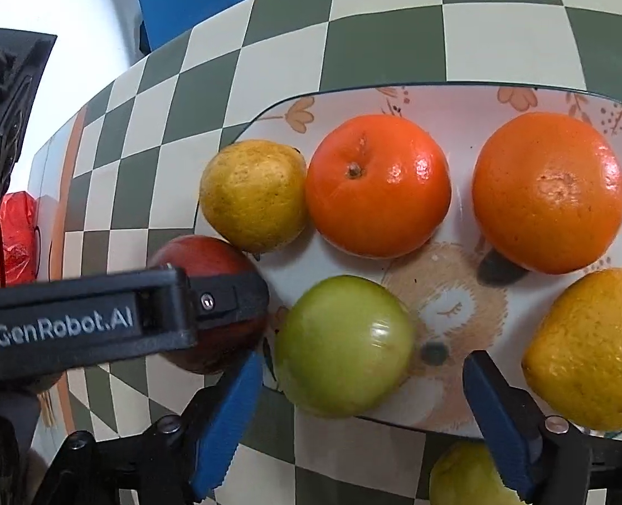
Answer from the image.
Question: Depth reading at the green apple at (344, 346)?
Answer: 0.116 m

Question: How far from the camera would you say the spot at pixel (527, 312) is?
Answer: 0.129 m

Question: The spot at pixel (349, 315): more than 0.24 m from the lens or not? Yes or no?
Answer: No

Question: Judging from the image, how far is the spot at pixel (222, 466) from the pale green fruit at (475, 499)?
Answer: 0.100 m

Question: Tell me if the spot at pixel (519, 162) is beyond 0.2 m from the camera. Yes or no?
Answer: No

